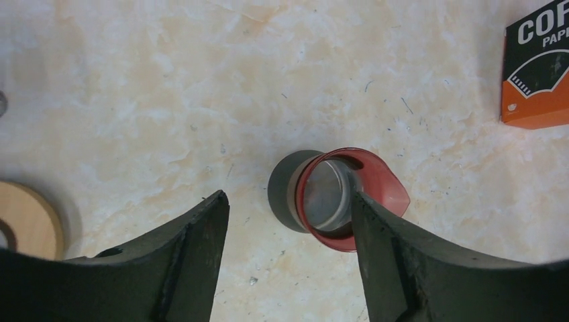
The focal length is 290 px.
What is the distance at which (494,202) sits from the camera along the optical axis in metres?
0.370

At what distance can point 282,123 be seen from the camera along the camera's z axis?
327 mm

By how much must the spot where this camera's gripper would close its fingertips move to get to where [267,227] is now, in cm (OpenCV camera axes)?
(-2.4, 5.3, 16.9)

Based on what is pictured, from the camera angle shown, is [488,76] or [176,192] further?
[488,76]

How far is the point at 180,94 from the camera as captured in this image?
12.19 inches

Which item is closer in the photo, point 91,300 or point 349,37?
point 91,300

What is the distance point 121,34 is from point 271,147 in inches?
7.81

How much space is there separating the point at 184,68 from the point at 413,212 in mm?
312

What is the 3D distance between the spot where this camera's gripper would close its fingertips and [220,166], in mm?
180

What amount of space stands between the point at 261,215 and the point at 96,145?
18.3 centimetres

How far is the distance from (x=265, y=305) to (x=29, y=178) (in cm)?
27.0

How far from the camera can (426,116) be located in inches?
14.17

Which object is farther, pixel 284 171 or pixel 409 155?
pixel 409 155

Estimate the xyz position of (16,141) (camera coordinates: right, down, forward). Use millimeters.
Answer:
(-266, -19, 280)

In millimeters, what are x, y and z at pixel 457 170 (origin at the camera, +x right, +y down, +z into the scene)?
(213, 11, 363)

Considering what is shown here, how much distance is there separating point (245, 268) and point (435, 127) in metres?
0.283

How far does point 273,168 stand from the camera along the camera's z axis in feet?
1.061

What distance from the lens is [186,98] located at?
311mm

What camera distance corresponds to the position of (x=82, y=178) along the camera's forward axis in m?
0.288

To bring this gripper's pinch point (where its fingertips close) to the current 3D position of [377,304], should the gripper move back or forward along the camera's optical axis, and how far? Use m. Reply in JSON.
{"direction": "back", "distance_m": 0.045}

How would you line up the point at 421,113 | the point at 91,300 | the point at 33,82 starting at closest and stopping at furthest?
the point at 91,300 → the point at 33,82 → the point at 421,113

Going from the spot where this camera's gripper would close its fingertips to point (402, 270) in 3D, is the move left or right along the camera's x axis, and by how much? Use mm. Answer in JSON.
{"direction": "right", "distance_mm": 32}

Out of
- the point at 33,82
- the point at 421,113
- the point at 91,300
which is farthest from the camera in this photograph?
the point at 421,113

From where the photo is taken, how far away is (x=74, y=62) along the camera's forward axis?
0.961 ft

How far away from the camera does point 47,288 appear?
0.042m

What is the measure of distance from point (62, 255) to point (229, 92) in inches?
8.90

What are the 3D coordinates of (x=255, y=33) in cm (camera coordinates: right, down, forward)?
(-3.8, -14.4, 32.8)
